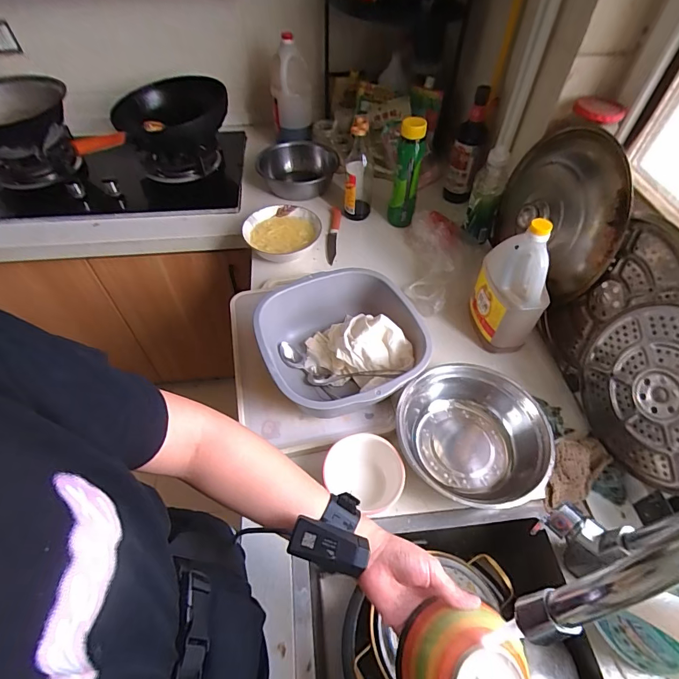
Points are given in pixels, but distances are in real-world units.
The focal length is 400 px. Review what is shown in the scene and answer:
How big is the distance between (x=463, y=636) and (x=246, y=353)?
52.6 cm

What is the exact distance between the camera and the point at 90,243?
927 mm

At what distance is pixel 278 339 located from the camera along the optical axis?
0.726m

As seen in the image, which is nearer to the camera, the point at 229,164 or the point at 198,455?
the point at 198,455

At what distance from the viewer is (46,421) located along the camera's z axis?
245 mm

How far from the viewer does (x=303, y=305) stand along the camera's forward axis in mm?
734

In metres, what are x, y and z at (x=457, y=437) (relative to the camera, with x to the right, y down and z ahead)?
(0.197, 0.163, 0.672)

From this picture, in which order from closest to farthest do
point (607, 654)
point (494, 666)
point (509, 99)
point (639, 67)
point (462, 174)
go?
point (494, 666)
point (607, 654)
point (639, 67)
point (509, 99)
point (462, 174)

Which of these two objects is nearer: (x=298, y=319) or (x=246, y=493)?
(x=246, y=493)

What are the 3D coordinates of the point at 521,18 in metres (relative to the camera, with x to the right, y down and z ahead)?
(0.434, -0.765, 0.959)

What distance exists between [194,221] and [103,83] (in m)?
0.515

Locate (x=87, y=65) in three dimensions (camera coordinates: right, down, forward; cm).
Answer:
(-66.3, -72.2, 105.9)

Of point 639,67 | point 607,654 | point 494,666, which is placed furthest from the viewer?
point 639,67

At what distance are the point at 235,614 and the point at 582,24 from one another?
41.77 inches

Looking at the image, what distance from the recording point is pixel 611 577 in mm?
259

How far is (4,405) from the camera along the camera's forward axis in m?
0.225

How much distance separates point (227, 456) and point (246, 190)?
84.6 centimetres

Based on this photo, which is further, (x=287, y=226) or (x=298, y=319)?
(x=287, y=226)

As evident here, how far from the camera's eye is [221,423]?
0.381 meters

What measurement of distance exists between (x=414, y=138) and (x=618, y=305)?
1.711 feet

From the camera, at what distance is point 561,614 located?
274 mm

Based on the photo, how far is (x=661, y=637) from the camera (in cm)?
42.9

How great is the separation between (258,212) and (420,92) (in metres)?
0.564
